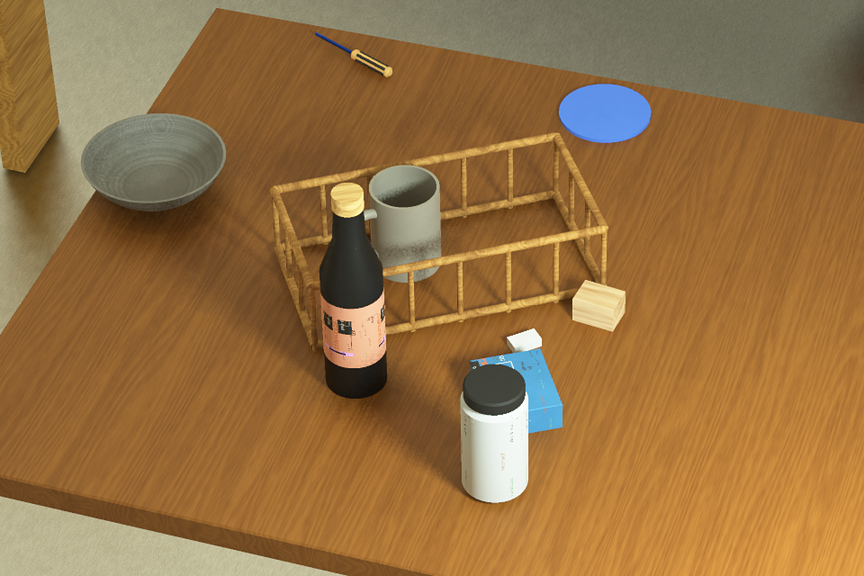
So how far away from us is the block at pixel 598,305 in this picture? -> 2.85 metres
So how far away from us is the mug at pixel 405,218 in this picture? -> 2.87 metres
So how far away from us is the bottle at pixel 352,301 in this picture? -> 2.72 metres
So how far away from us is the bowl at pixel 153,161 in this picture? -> 3.08 metres
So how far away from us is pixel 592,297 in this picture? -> 2.86 metres
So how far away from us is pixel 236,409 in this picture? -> 2.79 metres
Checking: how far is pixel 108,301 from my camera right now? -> 2.91 metres
